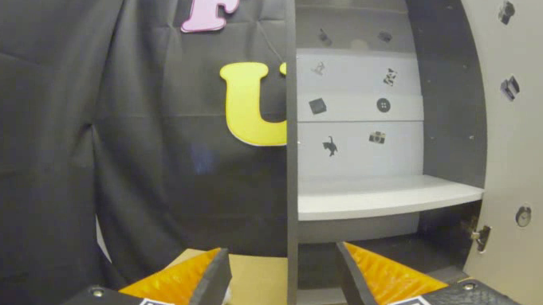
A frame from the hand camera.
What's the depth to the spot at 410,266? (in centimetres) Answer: 46.1 cm
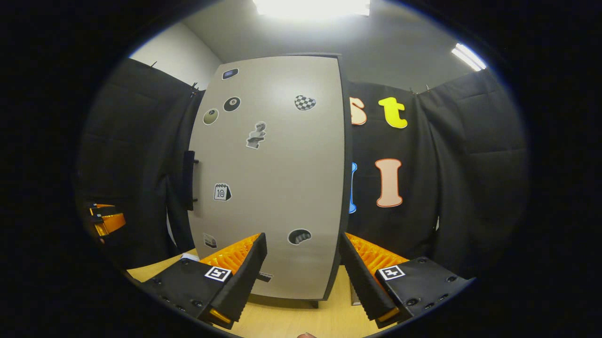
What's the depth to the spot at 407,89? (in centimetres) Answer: 79.6 cm
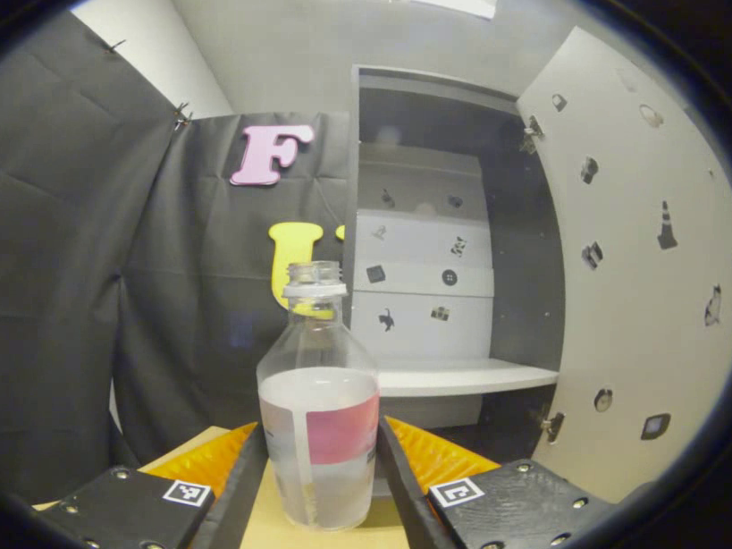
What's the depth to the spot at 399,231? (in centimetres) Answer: 71.9 cm
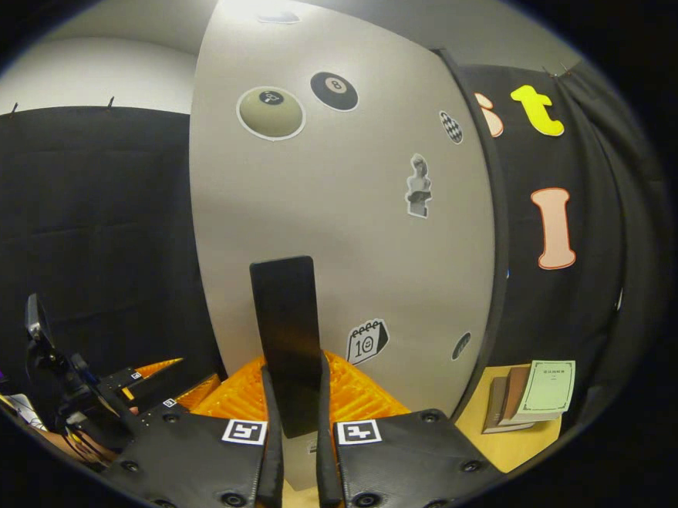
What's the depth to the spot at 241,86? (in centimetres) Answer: 12.0 cm
